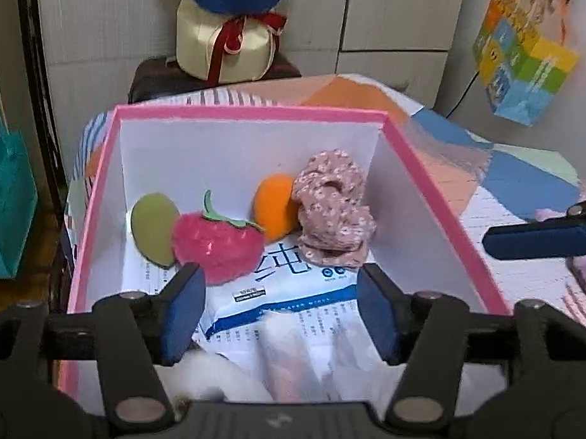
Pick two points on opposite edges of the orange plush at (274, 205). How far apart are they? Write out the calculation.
Actual size ≈ 4.8 cm
Endpoints: (269, 176), (280, 239)
Apparent size = sqrt((280 - 269)^2 + (239 - 176)^2) = 64 px
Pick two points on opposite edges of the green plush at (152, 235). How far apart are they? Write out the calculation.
Actual size ≈ 5.3 cm
Endpoints: (151, 262), (156, 192)
Apparent size = sqrt((156 - 151)^2 + (262 - 192)^2) = 70 px
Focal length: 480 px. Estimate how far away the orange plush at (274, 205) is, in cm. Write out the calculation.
Depth = focal length * actual size / apparent size = 480 * 4.8 / 64 = 36.0 cm
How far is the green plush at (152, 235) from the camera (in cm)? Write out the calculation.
Depth = focal length * actual size / apparent size = 480 * 5.3 / 70 = 36.3 cm
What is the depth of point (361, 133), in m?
0.362
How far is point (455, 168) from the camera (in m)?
0.466
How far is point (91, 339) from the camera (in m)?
0.090
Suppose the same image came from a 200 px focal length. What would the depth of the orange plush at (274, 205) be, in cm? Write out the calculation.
Depth = focal length * actual size / apparent size = 200 * 4.8 / 64 = 15.0 cm
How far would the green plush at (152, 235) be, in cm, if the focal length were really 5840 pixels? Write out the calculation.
Depth = focal length * actual size / apparent size = 5840 * 5.3 / 70 = 442.2 cm
